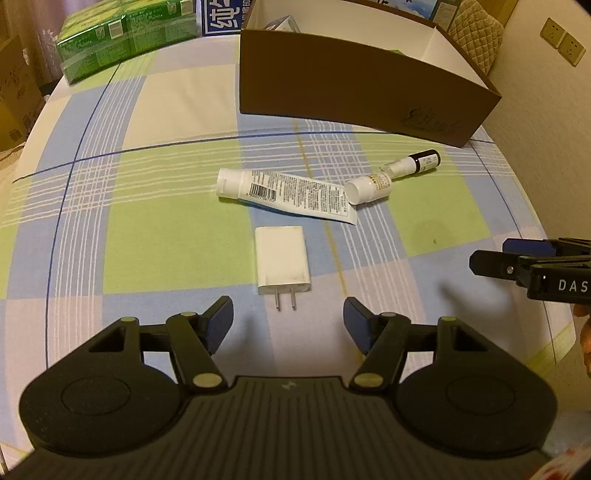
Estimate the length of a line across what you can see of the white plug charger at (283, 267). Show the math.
Physical size ~ 4.1 cm
Opposite edges: (256, 270), (308, 265)
Size in pixels = sqrt((308 - 256)**2 + (270 - 265)**2) = 52 px
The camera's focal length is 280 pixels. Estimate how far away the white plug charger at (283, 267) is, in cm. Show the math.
Distance = focal length * physical size / size in pixels = 280 * 4.1 / 52 = 22.1 cm
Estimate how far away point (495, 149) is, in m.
0.384
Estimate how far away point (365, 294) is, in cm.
24.0
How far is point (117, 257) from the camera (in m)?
0.225
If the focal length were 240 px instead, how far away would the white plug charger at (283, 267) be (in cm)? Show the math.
Distance = focal length * physical size / size in pixels = 240 * 4.1 / 52 = 18.9 cm
